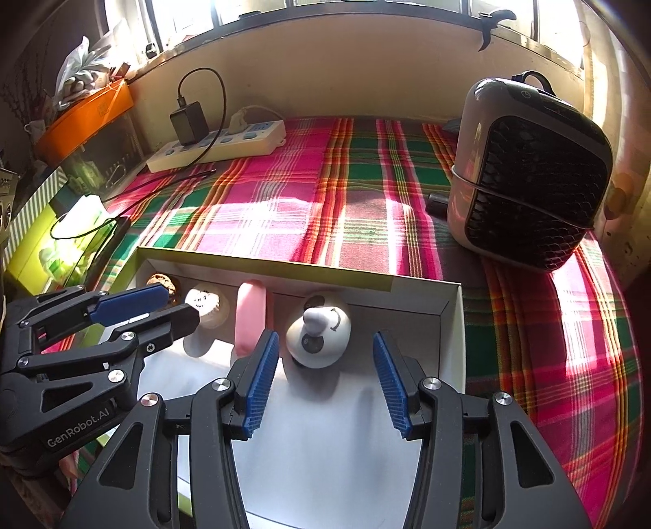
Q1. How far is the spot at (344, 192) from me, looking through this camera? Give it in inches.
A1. From the lens, the spot at (344, 192) is about 9.0 inches away.

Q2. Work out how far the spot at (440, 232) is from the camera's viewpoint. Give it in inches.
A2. From where the picture was taken, the spot at (440, 232) is about 7.4 inches away.

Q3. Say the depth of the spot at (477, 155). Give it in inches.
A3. The range from the camera to the spot at (477, 155) is 4.6 inches.

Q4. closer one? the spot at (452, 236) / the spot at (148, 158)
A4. The spot at (452, 236) and the spot at (148, 158) differ in depth, and the closer of them is the spot at (452, 236).

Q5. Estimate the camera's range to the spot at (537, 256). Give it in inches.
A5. The spot at (537, 256) has a depth from the camera of 5.3 inches.

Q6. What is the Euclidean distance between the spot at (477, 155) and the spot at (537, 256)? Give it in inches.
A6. Measured in 3D, the distance from the spot at (477, 155) to the spot at (537, 256) is 3.5 inches.

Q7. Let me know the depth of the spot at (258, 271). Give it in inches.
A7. From the lens, the spot at (258, 271) is about 5.9 inches away.

